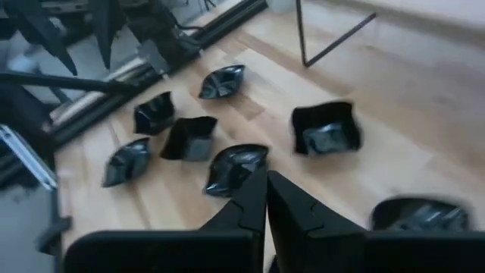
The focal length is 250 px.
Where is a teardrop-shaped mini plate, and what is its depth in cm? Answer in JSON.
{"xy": [223, 82], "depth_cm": 47.9}
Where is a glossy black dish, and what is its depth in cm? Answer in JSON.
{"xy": [189, 142], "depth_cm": 42.4}
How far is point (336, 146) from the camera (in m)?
0.343
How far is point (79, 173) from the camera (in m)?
0.497
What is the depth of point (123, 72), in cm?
64.8
